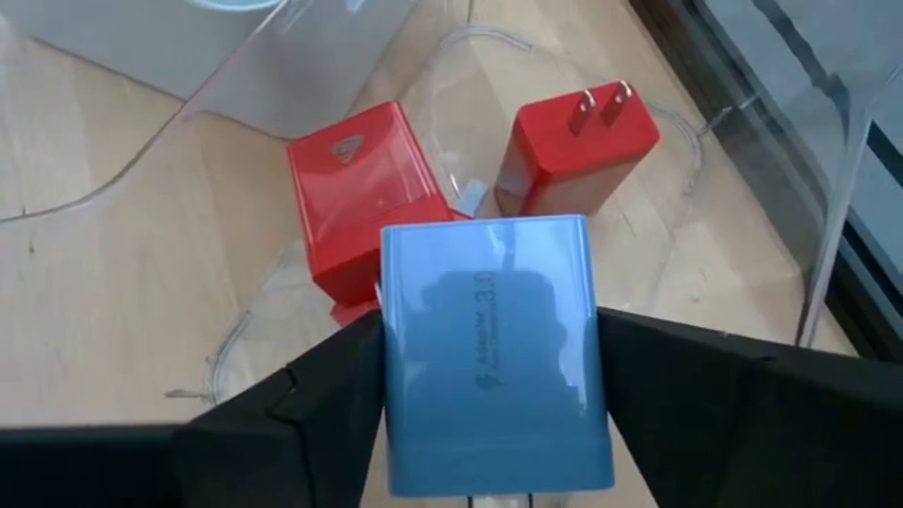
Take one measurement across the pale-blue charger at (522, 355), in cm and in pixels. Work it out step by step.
Real span ≈ 4.4 cm
Edges: (385, 363), (599, 351)
Apparent span = √((599 - 385)² + (363 - 351)²) = 214 px
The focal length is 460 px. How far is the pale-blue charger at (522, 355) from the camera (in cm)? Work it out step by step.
Distance = focal length · real span / apparent span = 460 · 4.4 / 214 = 9.5 cm
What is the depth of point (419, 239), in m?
0.098
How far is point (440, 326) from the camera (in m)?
0.094
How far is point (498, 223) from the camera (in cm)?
9.8
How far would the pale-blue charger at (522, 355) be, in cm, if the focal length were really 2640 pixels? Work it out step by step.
Distance = focal length · real span / apparent span = 2640 · 4.4 / 214 = 54.3 cm
